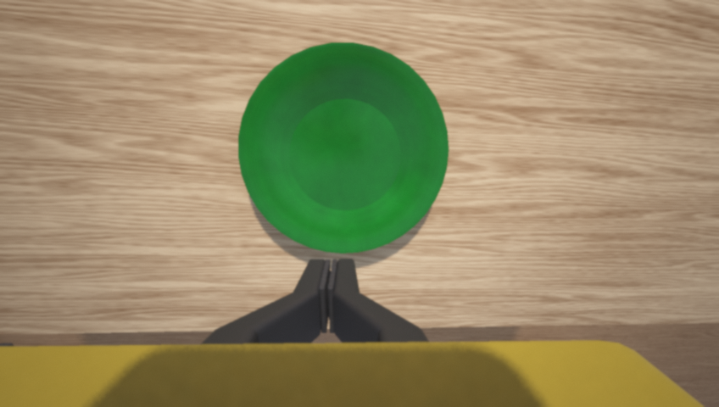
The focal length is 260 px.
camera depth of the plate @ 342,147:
10.2 in.
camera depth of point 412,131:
10.0 in.
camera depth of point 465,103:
10.1 in.
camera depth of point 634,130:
11.0 in.
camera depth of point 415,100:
9.4 in.
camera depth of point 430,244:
12.2 in.
